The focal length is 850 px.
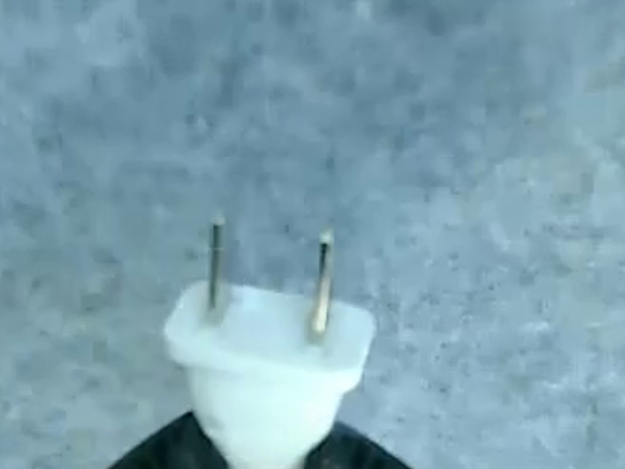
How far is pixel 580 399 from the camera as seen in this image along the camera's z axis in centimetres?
14.4

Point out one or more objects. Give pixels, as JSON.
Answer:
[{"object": "white two-prong plug", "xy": [269, 345]}]

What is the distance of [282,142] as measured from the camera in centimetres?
13.0

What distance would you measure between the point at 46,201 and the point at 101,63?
0.080 ft

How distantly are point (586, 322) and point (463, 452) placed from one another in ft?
0.104

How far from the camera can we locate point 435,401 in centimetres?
14.5

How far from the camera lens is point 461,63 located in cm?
12.4

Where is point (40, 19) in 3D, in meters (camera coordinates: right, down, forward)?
(-0.039, -0.031, 0.126)

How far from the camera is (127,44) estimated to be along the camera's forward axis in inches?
4.97

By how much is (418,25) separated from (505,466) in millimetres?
78

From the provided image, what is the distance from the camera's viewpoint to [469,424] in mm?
146

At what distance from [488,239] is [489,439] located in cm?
3.8

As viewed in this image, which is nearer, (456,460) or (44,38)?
(44,38)

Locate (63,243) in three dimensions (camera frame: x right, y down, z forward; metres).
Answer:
(-0.040, 0.001, 0.138)

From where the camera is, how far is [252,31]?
0.124 meters

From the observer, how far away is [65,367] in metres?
0.148

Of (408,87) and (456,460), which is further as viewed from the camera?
(456,460)

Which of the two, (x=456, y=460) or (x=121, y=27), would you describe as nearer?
(x=121, y=27)
